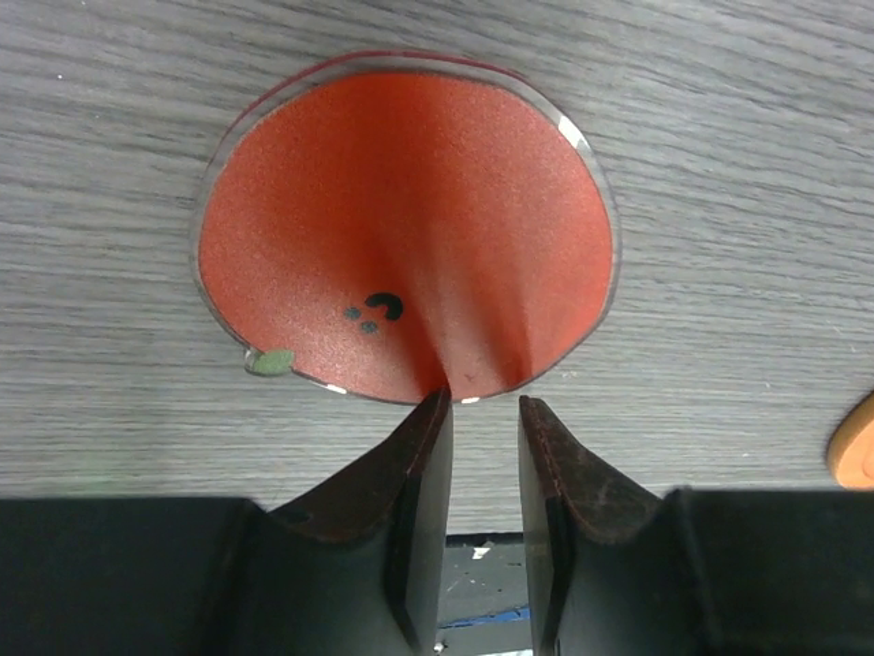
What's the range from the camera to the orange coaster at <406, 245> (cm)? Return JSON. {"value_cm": 11.5}
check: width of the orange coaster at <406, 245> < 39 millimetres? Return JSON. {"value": false}
